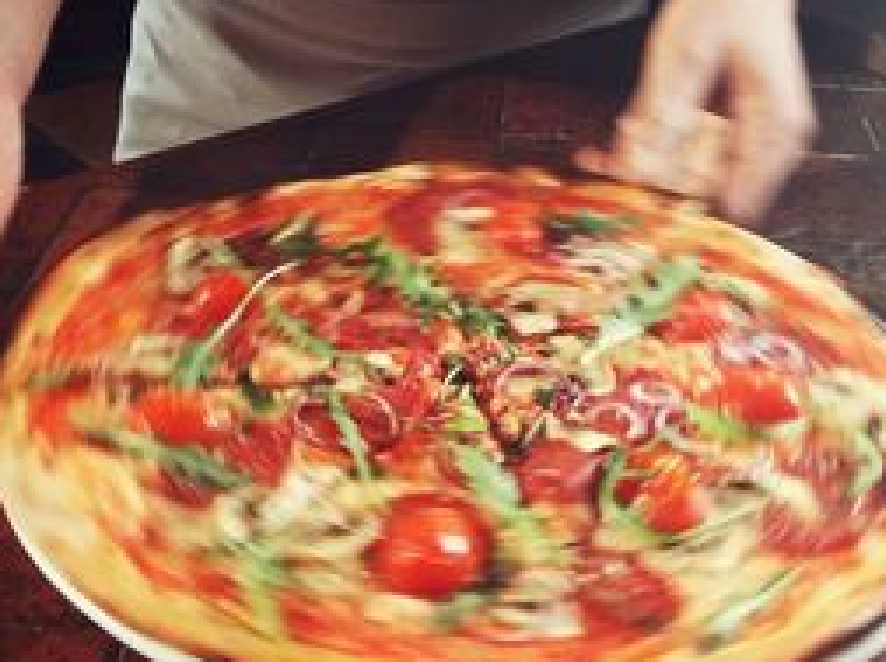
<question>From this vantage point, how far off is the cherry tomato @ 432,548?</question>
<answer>Approximately 58.2 cm.</answer>
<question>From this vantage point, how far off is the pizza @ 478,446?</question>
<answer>Approximately 63.3 cm.</answer>
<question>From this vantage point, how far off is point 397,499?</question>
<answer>Approximately 60.6 cm.</answer>
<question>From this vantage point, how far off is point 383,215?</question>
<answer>Approximately 78.5 cm.</answer>
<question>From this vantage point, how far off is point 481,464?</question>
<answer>Approximately 62.1 cm.</answer>
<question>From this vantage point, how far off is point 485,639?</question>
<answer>Approximately 55.4 cm.</answer>
